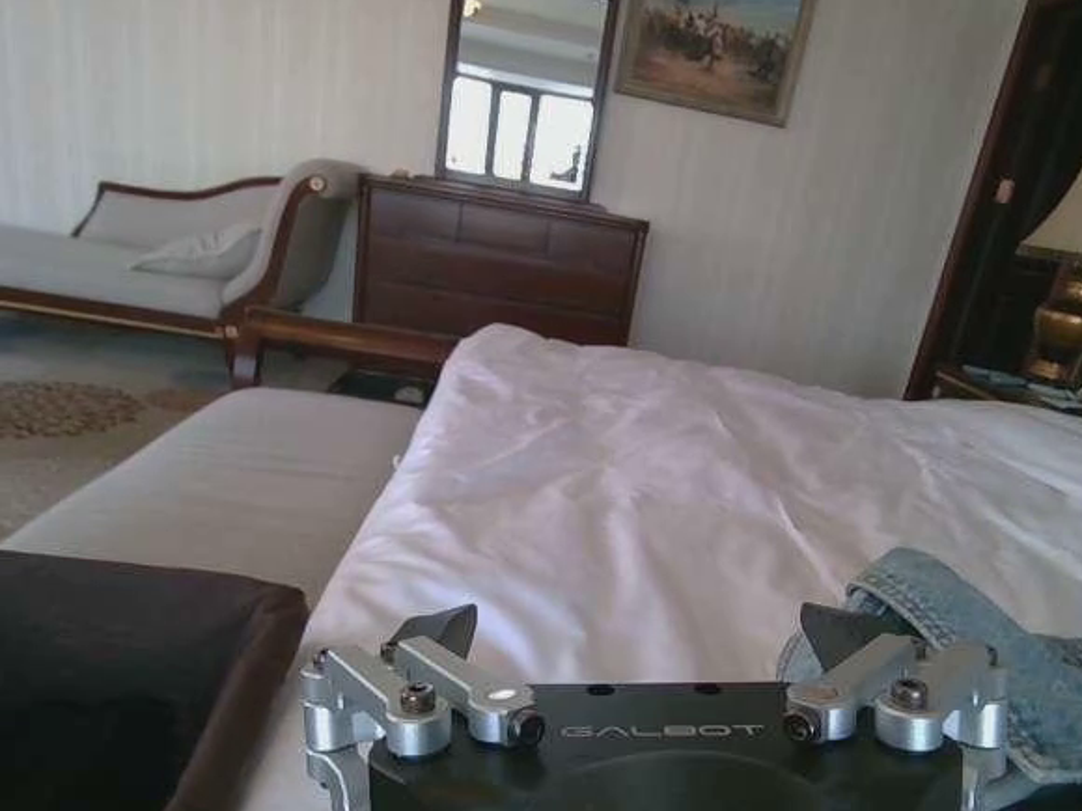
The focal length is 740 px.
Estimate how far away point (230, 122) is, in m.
3.27
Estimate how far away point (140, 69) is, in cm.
318.1
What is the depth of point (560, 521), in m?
0.74
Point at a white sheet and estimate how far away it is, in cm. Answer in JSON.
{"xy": [640, 515], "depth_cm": 79.3}
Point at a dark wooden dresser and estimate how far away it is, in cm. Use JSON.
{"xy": [457, 260], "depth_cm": 304.1}
